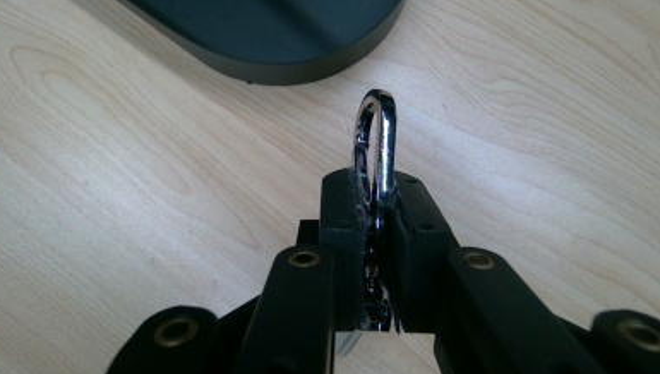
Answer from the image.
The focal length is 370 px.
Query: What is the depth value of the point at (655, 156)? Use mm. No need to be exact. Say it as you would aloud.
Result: two hundred eight millimetres
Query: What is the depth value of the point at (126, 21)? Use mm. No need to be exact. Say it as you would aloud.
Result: two hundred nine millimetres
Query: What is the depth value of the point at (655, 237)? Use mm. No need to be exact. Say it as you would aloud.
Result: two hundred four millimetres
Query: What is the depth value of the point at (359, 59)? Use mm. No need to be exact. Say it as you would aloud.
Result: two hundred four millimetres
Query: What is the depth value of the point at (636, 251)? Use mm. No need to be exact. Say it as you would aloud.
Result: two hundred three millimetres
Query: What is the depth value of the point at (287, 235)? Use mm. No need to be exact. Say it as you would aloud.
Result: two hundred millimetres
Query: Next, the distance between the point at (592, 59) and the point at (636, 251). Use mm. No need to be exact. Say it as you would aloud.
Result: one hundred thirteen millimetres
